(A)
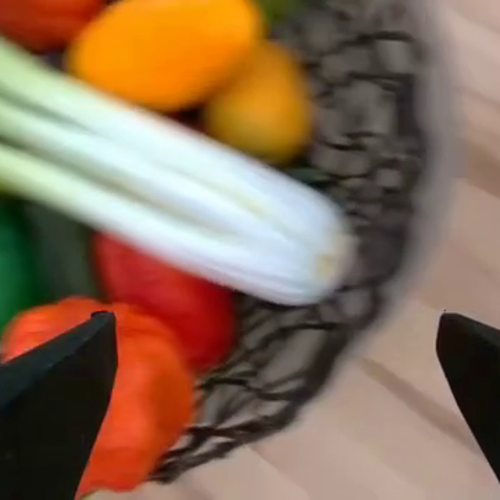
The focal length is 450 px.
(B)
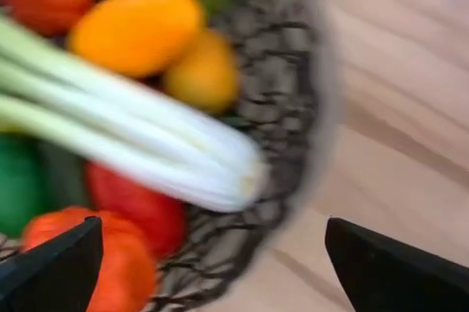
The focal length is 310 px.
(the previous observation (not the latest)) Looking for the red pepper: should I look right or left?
left
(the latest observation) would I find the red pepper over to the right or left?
left
